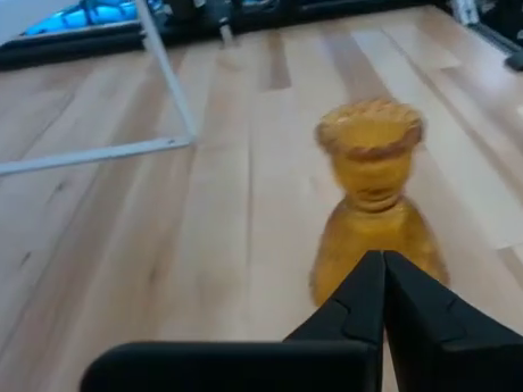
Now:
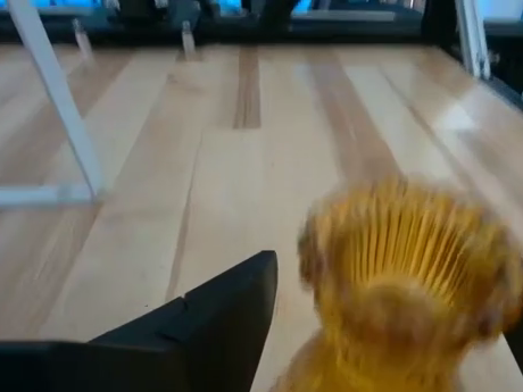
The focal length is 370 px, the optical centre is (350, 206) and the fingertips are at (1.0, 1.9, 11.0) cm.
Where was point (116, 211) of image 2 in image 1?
[206, 147]
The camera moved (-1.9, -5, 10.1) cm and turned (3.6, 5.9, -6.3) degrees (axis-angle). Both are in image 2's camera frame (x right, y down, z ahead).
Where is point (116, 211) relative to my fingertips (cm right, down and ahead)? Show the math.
Same point in image 1: (206, 147)
Lens distortion: small
Without the rotation = (206, 147) rotated by (-3.6, -5.9, 6.3) degrees = (168, 150)
Parallax in y = 150 − 211 = -61 px
Pixels from centre = 150 − 206 = -56 px
Depth = (focal length × move down − pixels from centre × move ahead) ÷ parallax = (370 × (-5) − (-56) × 10.1) ÷ (-61) = (-1850 − (-565.6)) ÷ (-61) = -1284.4 ÷ (-61) = 21.1 cm
Right of the camera = (x − centre x) × depth ÷ focal length = (116 − 350) × 21.1 ÷ 370 = -13.3 cm
Down from the camera = (y − centre y) × depth ÷ focal length = (211 − 206) × 21.1 ÷ 370 = 0.3 cm
Offset = (right, down, depth) − fingertips = (-13.3, 0.3, 21.1) − (1.0, 1.9, 11.0) = (-14.3, -1.6, 10.1) cm
If I closed now, would that point be between the fingertips? no
